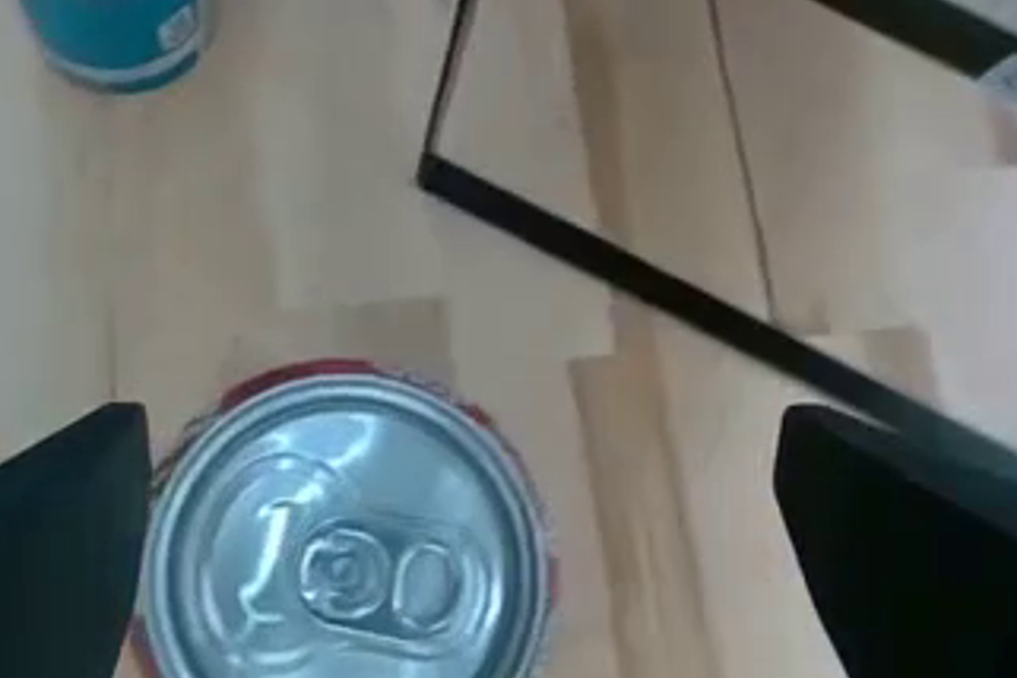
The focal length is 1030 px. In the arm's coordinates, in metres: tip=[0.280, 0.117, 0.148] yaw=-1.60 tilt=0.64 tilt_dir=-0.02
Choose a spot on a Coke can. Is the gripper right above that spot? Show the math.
Coke can: pixel (346, 594)
Where the gripper would land: (472, 482)
Error right in the picture ≈ -0.017 m
Error up in the picture ≈ -0.015 m
Picture right, in the arm's axes = (cos(yaw), sin(yaw)) = (cos(-1.60), sin(-1.60)) = (-0.029, -1.000)
Picture up, in the arm's axes = (-sin(yaw), cos(yaw)) = (1.000, -0.029)
Move = error right · picture right + error up · picture up = -0.017 · (-0.029, -1.000) + (-0.015) · (1.000, -0.029) = (-0.015, 0.017) m
New position = tip + move = (0.280, 0.117) + (-0.015, 0.017) = (0.265, 0.134) m
Length of the move = √((-0.015)² + 0.017²) = 0.023 m
Lined up (within 0.02 m)? 0.023 ≥ 0.02, so no
